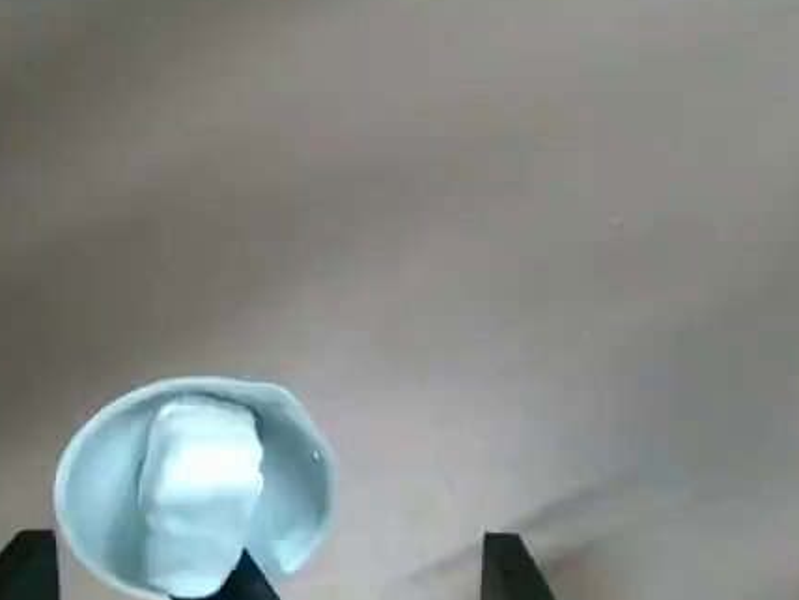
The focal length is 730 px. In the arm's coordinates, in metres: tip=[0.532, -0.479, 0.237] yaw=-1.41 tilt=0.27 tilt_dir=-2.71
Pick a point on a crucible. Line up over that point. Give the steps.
Crucible: at (96, 498)
Going straight down, the gripper lands at: (272, 401)
Gap right in the picture ≈ -0.050 m
Gap up in the picture ≈ -0.019 m
Picture right, in the arm's axes = (cos(yaw), sin(yaw)) = (cos(-1.41), sin(-1.41)) = (0.160, -0.987)
Picture up, in the arm's axes = (-sin(yaw), cos(yaw)) = (0.987, 0.160)
Move = gap right × picture right + gap up × picture up = -0.050 × (0.160, -0.987) + (-0.019) × (0.987, 0.160) = (-0.027, 0.046) m
New position = tip + move = (0.532, -0.479) + (-0.027, 0.046) = (0.505, -0.433) m
Length of the move = √((-0.027)² + 0.046²) = 0.053 m
Lined up before moving (within 0.02 m)? 0.053 ≥ 0.02, so no
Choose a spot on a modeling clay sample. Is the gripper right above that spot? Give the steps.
Modeling clay sample: at (200, 490)
Going straight down, the gripper lands at: (272, 401)
Gap right in the picture ≈ -0.020 m
Gap up in the picture ≈ -0.013 m
Picture right, in the arm's axes = (cos(yaw), sin(yaw)) = (cos(-1.41), sin(-1.41)) = (0.160, -0.987)
Picture up, in the arm's axes = (-sin(yaw), cos(yaw)) = (0.987, 0.160)
Move = gap right × picture right + gap up × picture up = -0.020 × (0.160, -0.987) + (-0.013) × (0.987, 0.160) = (-0.016, 0.018) m
New position = tip + move = (0.532, -0.479) + (-0.016, 0.018) = (0.516, -0.461) m
Length of the move = √((-0.016)² + 0.018²) = 0.024 m
Lined up (within 0.02 m)? 0.024 ≥ 0.02, so no
